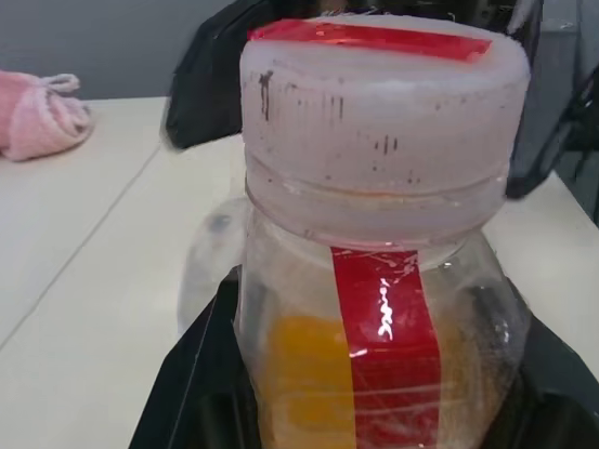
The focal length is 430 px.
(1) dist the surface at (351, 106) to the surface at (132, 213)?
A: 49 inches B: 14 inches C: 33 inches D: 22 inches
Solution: B
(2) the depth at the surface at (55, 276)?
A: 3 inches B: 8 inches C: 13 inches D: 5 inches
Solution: C
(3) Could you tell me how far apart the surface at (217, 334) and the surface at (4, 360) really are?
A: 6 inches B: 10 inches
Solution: B
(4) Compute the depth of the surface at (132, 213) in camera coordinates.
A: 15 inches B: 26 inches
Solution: A
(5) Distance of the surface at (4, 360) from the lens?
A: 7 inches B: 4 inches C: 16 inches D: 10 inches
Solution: D
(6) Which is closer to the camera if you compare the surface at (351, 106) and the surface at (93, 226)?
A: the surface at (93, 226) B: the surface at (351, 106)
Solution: B
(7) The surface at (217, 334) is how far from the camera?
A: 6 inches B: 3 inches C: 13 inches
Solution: B
